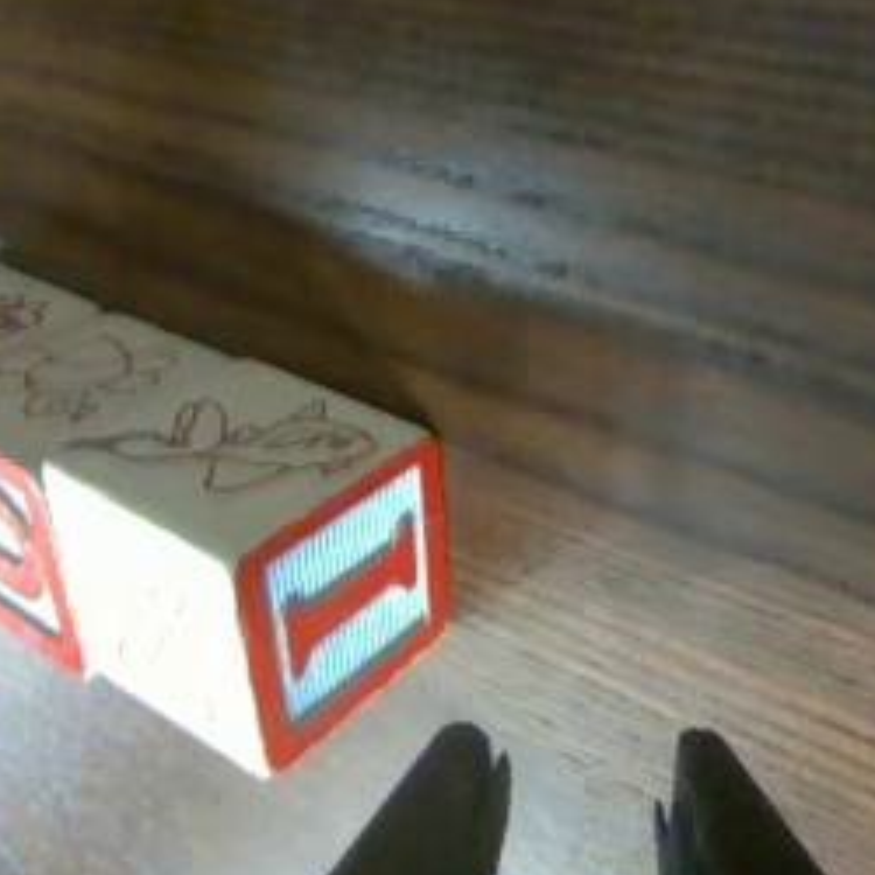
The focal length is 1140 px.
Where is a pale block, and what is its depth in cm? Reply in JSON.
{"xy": [246, 509], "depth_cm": 11.3}
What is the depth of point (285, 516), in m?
0.113
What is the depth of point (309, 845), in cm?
18.8
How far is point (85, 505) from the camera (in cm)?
11.8
